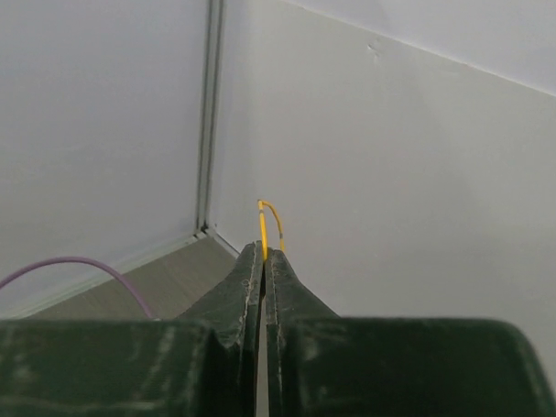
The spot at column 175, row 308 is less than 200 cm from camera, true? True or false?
True

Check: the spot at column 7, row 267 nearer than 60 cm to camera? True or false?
False

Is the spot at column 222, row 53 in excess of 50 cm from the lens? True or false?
True

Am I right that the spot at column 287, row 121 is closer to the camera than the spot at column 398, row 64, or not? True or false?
False

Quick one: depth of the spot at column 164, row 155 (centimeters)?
90.4 cm

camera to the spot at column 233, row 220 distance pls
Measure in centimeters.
101.8 cm

